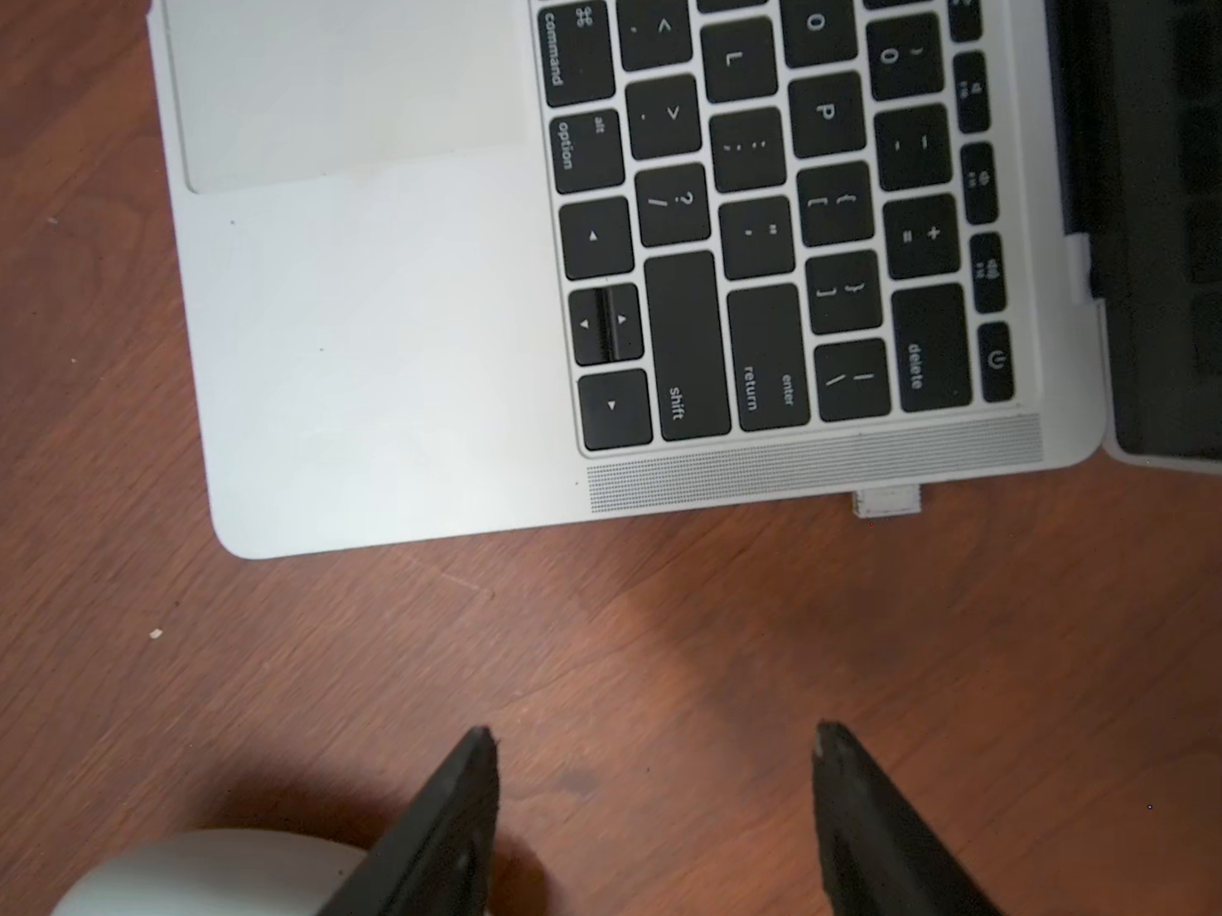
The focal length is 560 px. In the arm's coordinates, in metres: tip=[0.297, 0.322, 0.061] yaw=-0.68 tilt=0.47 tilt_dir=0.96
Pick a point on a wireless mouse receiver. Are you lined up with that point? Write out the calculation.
Wireless mouse receiver: at (888, 503)
Where the gripper would land: (674, 657)
Offset right in the picture ≈ 0.053 m
Offset up in the picture ≈ 0.038 m
Picture right, in the arm's axes = (cos(yaw), sin(yaw)) = (cos(-0.68), sin(-0.68)) = (0.778, -0.629)
Picture up, in the arm's axes = (-sin(yaw), cos(yaw)) = (0.629, 0.778)
Move = offset right × picture right + offset up × picture up = 0.053 × (0.778, -0.629) + 0.038 × (0.629, 0.778) = (0.065, -0.004) m
New position = tip + move = (0.297, 0.322) + (0.065, -0.004) = (0.362, 0.318) m
Distance to move = √(0.065² + (-0.004)²) = 0.065 m
Lined up (within 0.02 m)? 0.065 ≥ 0.02, so no
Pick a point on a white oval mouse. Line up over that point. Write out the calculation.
White oval mouse: at (221, 885)
Where the gripper would land: (674, 657)
Offset right in the picture ≈ -0.100 m
Offset up in the picture ≈ -0.042 m
Picture right, in the arm's axes = (cos(yaw), sin(yaw)) = (cos(-0.68), sin(-0.68)) = (0.778, -0.629)
Picture up, in the arm's axes = (-sin(yaw), cos(yaw)) = (0.629, 0.778)
Move = offset right × picture right + offset up × picture up = -0.100 × (0.778, -0.629) + (-0.042) × (0.629, 0.778) = (-0.104, 0.030) m
New position = tip + move = (0.297, 0.322) + (-0.104, 0.030) = (0.193, 0.352) m
Distance to move = √((-0.104)² + 0.030²) = 0.108 m
Lined up before moving (within 0.02 m)? 0.108 ≥ 0.02, so no
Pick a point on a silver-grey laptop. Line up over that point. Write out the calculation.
Silver-grey laptop: at (374, 316)
Where the gripper would land: (674, 657)
Offset right in the picture ≈ -0.075 m
Offset up in the picture ≈ 0.081 m
Picture right, in the arm's axes = (cos(yaw), sin(yaw)) = (cos(-0.68), sin(-0.68)) = (0.778, -0.629)
Picture up, in the arm's axes = (-sin(yaw), cos(yaw)) = (0.629, 0.778)
Move = offset right × picture right + offset up × picture up = -0.075 × (0.778, -0.629) + 0.081 × (0.629, 0.778) = (-0.007, 0.110) m
New position = tip + move = (0.297, 0.322) + (-0.007, 0.110) = (0.290, 0.432) m
Distance to move = √((-0.007)² + 0.110²) = 0.110 m
Lined up before moving (within 0.02 m)? 0.110 ≥ 0.02, so no
